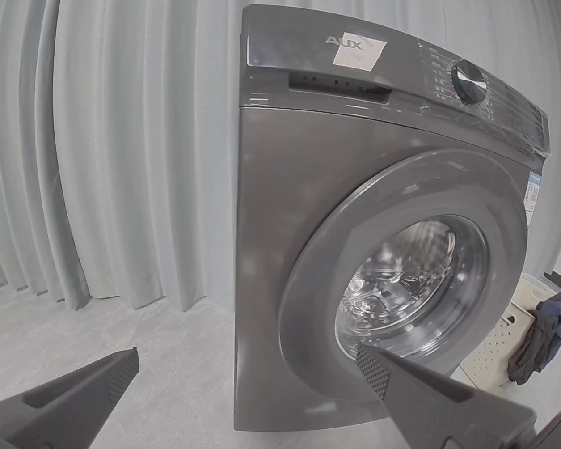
[request] Given pixel (x=111, y=133) and pixel (x=261, y=346), return the one closer to the camera.
[reply] Pixel (x=261, y=346).
[request] How far does the camera sit from pixel (x=128, y=307)?
[reply] 84.1 cm.
[request] Which object, pixel (x=87, y=57) or pixel (x=77, y=270), has more distance to the camera?
[reply] Pixel (x=77, y=270).
[request] Quick one: depth of pixel (x=309, y=137)?
[reply] 25.4 cm.
[request] For the log: distance between pixel (x=128, y=307) and pixel (x=77, y=270)?
[reply] 28.1 cm.
[request] Estimate how far pixel (x=312, y=408) lies from pixel (x=87, y=57) in the physical scene.
[reply] 126.7 cm.
